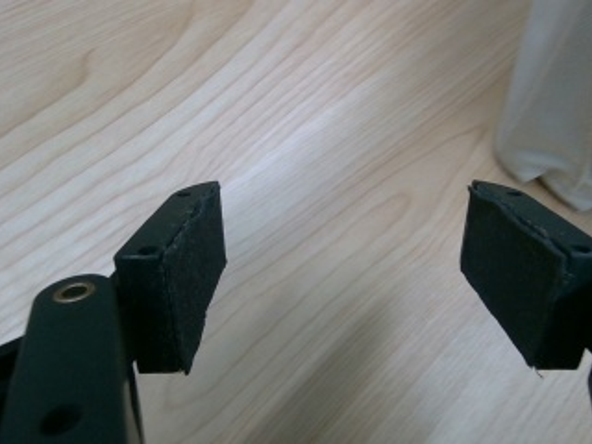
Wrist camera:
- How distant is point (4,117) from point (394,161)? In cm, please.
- approx. 14.6 centimeters
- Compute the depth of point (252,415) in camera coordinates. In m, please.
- approx. 0.117 meters
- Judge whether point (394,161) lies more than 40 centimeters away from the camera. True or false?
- false
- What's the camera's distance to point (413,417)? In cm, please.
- approx. 11.7 centimeters
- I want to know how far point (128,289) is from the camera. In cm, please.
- approx. 7.4 centimeters
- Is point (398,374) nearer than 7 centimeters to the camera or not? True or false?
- false
